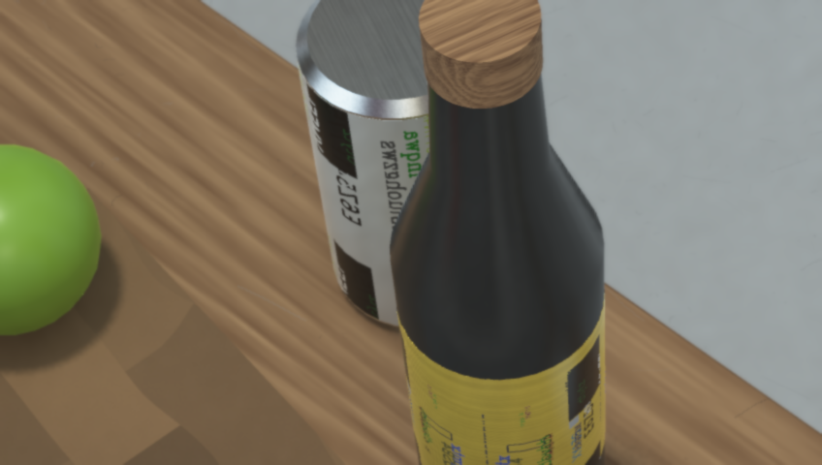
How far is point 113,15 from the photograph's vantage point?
84.4 centimetres

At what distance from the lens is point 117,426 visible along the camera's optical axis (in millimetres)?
724

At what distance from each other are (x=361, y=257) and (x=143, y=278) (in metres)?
0.09

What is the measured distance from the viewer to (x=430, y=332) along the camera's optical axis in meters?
0.58

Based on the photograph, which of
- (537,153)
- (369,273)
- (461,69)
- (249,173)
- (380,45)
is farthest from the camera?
(249,173)

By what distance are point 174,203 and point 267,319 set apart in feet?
0.21

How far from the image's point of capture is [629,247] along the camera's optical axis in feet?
5.37

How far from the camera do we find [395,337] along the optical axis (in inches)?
29.11

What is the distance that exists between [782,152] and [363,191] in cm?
105.2

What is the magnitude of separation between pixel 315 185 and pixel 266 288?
4.9 centimetres

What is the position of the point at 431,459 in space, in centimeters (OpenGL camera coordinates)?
(0.6, -7.0, -64.5)

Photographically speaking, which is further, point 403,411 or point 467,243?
point 403,411

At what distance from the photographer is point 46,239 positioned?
0.71 m

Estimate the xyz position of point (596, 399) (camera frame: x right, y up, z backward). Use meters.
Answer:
(0.055, -0.050, -0.627)

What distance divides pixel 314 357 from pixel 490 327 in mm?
177

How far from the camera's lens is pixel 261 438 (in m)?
0.72

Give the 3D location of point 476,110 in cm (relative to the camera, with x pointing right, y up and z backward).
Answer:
(1.6, 3.0, -52.1)

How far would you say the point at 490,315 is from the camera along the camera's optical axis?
0.57 metres

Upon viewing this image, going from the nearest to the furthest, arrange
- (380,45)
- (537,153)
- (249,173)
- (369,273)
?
1. (537,153)
2. (380,45)
3. (369,273)
4. (249,173)

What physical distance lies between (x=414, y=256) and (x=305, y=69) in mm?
110

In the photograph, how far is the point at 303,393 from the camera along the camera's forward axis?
728mm

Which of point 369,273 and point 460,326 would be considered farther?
point 369,273
